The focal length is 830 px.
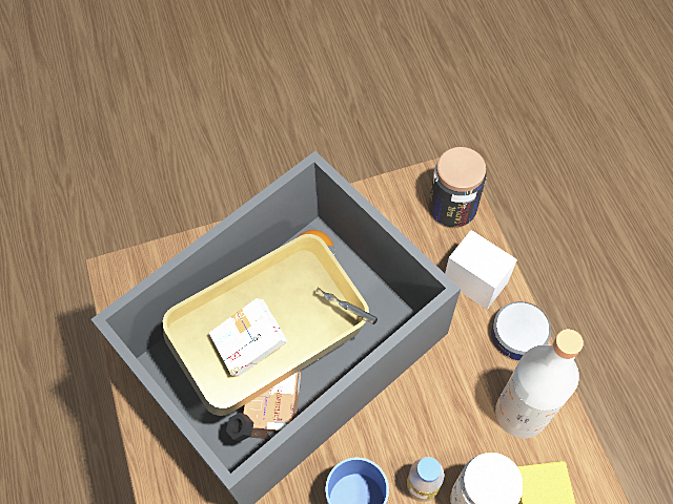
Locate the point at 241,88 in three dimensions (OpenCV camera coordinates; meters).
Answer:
(-0.261, -0.449, 2.279)

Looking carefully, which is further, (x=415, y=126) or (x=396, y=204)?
(x=415, y=126)

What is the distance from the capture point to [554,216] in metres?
2.09

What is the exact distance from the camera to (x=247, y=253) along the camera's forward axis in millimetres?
1279

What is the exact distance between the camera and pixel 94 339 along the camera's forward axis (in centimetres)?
196.1

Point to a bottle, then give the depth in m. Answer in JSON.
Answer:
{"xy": [425, 479], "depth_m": 1.069}

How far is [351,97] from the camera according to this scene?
226.0 cm

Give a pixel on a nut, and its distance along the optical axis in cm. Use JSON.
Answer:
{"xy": [233, 425], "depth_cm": 114.9}

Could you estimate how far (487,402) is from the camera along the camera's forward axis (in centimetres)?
122.9

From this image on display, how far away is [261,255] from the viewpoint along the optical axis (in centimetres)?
131.9

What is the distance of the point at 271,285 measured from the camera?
120.6cm

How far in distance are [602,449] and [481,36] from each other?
145.4 cm

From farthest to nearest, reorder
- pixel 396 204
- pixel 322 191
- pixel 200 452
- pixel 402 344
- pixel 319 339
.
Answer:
pixel 396 204
pixel 322 191
pixel 319 339
pixel 402 344
pixel 200 452

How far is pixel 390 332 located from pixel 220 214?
93.6 centimetres

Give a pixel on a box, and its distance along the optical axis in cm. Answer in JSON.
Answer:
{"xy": [247, 337], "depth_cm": 112.0}

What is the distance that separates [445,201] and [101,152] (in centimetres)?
121.6

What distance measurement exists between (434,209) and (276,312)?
0.32 meters

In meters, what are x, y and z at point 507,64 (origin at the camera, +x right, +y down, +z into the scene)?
(0.470, -0.517, 2.299)

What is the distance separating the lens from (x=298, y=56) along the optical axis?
2.33 metres
